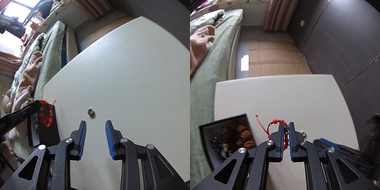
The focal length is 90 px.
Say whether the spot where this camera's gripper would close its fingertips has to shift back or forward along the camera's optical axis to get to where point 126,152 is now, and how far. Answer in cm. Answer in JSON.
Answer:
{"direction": "back", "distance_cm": 6.9}

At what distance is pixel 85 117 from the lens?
172mm

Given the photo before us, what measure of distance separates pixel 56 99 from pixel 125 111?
0.664 ft

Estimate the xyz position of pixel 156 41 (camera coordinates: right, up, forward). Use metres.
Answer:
(0.117, 0.105, 0.120)

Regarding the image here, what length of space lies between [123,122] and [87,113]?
7.5 centimetres

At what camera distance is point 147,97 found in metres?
0.116

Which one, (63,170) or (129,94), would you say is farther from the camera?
(129,94)

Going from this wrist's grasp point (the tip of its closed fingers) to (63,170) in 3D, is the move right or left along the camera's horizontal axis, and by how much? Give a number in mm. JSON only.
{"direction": "left", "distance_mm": 21}

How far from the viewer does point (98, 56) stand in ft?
0.654

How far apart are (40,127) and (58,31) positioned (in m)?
0.977

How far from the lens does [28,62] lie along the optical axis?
63.9 cm

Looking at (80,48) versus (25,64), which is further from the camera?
(80,48)

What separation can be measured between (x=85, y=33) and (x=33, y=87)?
48.29 inches

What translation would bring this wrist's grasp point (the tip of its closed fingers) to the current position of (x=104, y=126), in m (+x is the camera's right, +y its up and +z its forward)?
(0.016, -0.009, 0.017)

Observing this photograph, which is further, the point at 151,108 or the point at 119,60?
the point at 119,60

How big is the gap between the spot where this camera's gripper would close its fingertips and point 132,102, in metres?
0.065

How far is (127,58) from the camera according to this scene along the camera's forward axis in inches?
5.99

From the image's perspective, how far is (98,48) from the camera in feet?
0.680

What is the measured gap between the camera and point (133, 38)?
15.5 centimetres

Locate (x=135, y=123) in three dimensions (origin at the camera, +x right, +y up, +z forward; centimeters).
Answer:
(5.9, -4.0, 11.7)

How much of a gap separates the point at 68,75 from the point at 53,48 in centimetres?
46.4

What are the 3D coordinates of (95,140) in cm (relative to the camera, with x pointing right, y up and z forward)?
(0.2, -8.0, 14.4)

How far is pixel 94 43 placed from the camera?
0.223 meters

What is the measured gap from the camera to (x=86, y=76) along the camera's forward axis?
201 millimetres

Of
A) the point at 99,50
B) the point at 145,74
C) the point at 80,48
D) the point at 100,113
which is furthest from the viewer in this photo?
the point at 80,48

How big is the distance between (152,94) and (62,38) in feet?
3.100

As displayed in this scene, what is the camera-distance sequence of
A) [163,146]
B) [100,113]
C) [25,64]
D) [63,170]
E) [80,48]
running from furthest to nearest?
1. [80,48]
2. [25,64]
3. [100,113]
4. [163,146]
5. [63,170]
